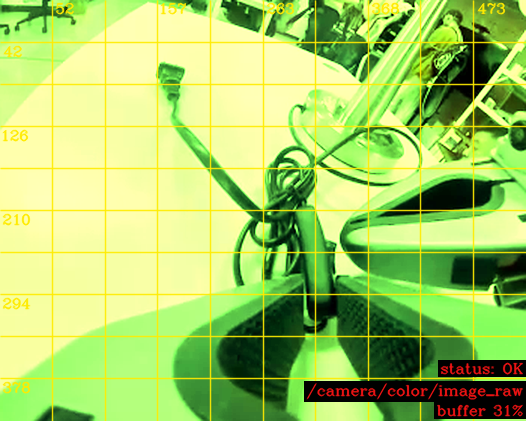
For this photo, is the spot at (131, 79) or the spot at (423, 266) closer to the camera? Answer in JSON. {"result": "spot at (423, 266)"}
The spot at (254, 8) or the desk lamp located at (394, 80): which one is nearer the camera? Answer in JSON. {"result": "desk lamp located at (394, 80)"}
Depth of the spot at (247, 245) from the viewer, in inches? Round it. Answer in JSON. {"result_in": 6}
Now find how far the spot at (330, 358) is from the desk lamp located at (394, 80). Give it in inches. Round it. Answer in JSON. {"result_in": 10}
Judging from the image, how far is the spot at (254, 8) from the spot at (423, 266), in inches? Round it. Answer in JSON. {"result_in": 115}
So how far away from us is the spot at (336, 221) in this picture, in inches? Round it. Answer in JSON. {"result_in": 7}
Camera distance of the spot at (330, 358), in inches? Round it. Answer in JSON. {"result_in": 5}
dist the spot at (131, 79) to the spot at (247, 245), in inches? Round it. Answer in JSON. {"result_in": 8}
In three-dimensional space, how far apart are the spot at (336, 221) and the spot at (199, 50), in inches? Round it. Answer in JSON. {"result_in": 13}
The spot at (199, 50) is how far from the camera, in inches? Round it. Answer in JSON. {"result_in": 12}
